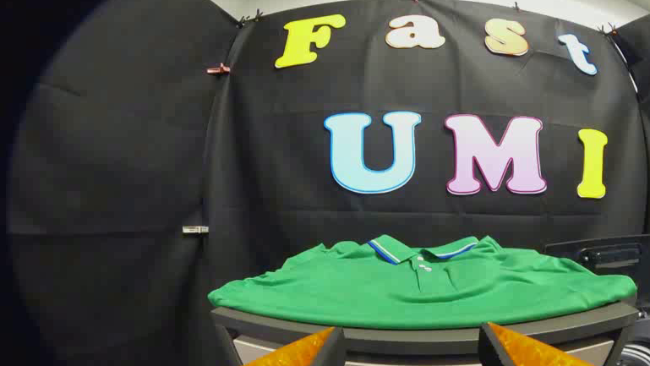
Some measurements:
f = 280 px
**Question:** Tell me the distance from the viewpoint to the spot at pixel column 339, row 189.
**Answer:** Roughly 94.2 cm from the viewpoint.

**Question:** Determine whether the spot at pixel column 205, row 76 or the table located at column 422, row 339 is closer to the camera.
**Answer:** Should be the table located at column 422, row 339.

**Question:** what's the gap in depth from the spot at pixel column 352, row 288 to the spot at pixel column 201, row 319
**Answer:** by 64.3 cm

